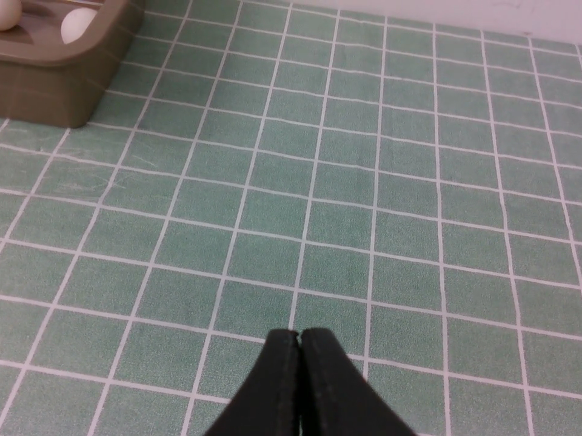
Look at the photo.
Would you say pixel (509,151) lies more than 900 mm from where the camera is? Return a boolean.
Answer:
False
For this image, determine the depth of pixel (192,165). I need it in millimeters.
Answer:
417
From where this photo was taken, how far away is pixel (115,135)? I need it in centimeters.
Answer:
42.8
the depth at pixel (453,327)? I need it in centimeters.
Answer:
35.4
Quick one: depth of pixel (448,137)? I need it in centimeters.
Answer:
46.5
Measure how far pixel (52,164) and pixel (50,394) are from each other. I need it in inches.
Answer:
6.9
